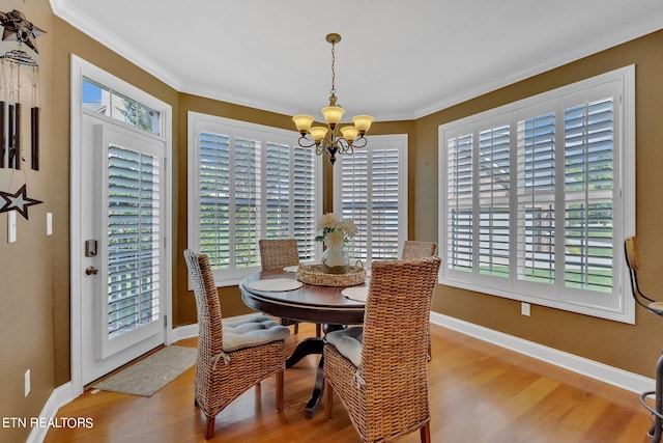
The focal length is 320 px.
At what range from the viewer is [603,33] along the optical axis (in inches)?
96.9

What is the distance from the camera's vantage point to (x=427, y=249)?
119 inches

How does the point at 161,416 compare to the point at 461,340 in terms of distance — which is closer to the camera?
the point at 161,416

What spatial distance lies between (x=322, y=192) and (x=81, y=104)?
2.73m

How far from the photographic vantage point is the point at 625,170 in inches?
95.1

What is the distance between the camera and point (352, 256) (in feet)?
14.5

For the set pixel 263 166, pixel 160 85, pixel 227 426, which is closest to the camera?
pixel 227 426

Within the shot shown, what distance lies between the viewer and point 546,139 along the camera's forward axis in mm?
2879

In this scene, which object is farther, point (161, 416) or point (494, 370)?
point (494, 370)

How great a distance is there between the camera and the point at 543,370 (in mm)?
2721

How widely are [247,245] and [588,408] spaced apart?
10.9 ft

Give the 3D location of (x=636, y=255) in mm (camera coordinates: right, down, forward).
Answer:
(1799, 202, 1909)

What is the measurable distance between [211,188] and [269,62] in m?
1.46

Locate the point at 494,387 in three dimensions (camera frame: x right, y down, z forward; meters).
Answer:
(1.24, 1.26, 2.46)

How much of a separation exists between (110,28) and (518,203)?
3.74 m

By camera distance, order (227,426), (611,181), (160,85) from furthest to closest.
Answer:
1. (160,85)
2. (611,181)
3. (227,426)

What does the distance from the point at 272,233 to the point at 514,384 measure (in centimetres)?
284

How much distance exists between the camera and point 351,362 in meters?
1.77

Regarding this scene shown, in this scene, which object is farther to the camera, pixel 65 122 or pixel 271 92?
pixel 271 92

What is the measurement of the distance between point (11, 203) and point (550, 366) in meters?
3.83

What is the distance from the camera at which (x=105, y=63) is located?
2.53 metres

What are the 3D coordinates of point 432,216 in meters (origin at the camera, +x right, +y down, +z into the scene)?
(1.26, -0.06, 4.05)

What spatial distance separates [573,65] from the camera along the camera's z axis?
108 inches
